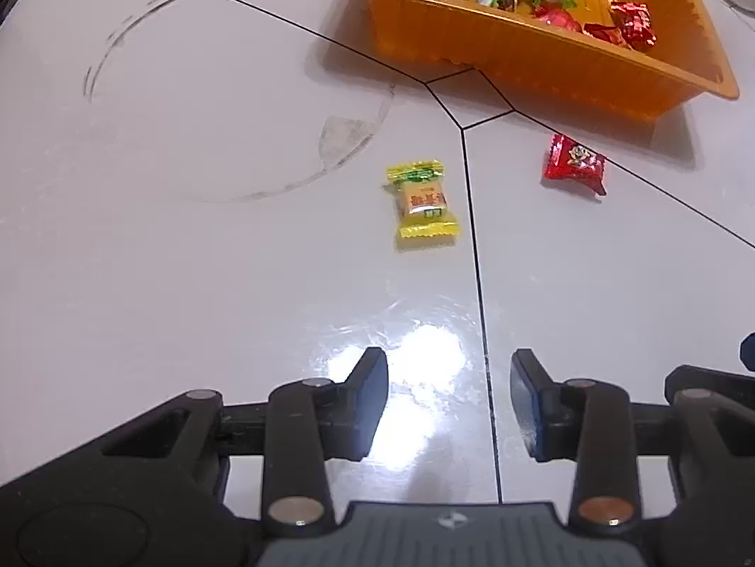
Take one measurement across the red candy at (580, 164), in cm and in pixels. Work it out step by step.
Actual span ~ 3.7 cm
Edges: (546, 155), (604, 171)
Span in the image = sqrt((604 - 546)**2 + (171 - 155)**2) = 60 px
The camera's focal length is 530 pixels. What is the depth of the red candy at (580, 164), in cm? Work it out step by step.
Depth = focal length * actual span / span in the image = 530 * 3.7 / 60 = 32.7 cm
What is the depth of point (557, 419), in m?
0.10
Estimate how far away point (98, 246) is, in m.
0.24
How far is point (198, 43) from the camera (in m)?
0.32
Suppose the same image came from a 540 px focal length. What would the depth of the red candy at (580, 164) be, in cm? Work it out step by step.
Depth = focal length * actual span / span in the image = 540 * 3.7 / 60 = 33.3 cm
